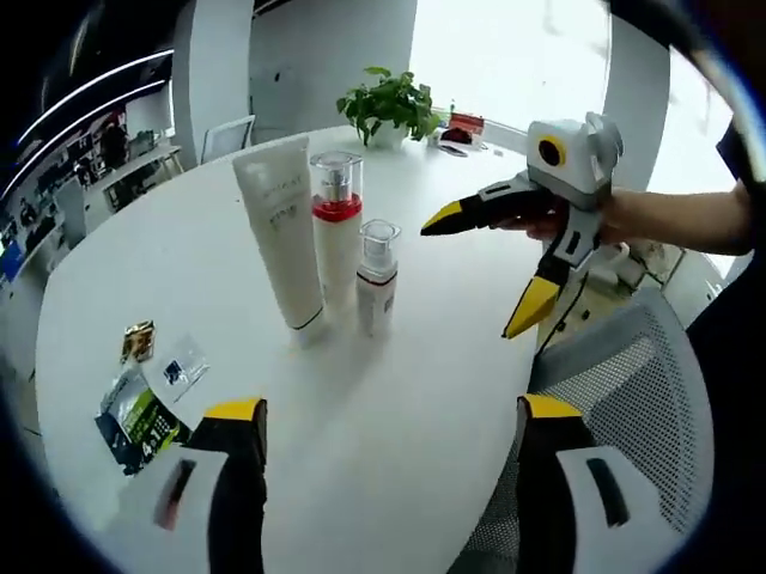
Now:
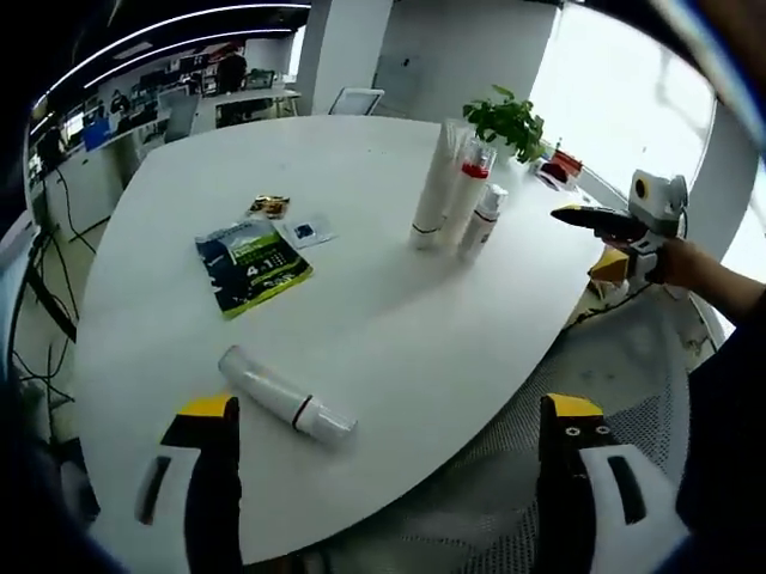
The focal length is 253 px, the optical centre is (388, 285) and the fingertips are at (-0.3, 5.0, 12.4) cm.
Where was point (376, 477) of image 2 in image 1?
out of view
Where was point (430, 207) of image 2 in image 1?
[291, 295]
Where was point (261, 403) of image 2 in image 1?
out of view
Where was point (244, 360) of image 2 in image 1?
out of view
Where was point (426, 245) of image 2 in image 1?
[318, 332]
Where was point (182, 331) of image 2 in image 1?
out of view
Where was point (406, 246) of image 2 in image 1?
[292, 348]
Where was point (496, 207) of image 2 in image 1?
[388, 256]
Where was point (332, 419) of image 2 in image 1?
out of view
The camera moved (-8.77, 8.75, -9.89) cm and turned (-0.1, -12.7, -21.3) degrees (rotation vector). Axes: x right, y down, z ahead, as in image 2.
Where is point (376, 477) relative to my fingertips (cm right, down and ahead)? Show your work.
Same point in image 1: out of view, so can't triangulate
Depth ≈ 15.8 cm
Right of the camera ≈ -0.9 cm
Down from the camera ≈ 15.2 cm
From the fingertips = (right, down, depth) - fingertips = (-0.9, 15.2, 15.8) - (-0.3, 5.0, 12.4) = (-0.6, 10.2, 3.4) cm
Between the fingers? no
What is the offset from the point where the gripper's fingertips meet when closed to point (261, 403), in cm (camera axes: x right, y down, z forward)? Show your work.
Same point in image 1: out of view, so can't triangulate
Depth ≈ 16.7 cm
Right of the camera ≈ -10.1 cm
Down from the camera ≈ 9.4 cm
From the fingertips = (right, down, depth) - fingertips = (-10.1, 9.4, 16.7) - (-0.3, 5.0, 12.4) = (-9.8, 4.4, 4.3) cm
Between the fingers? no
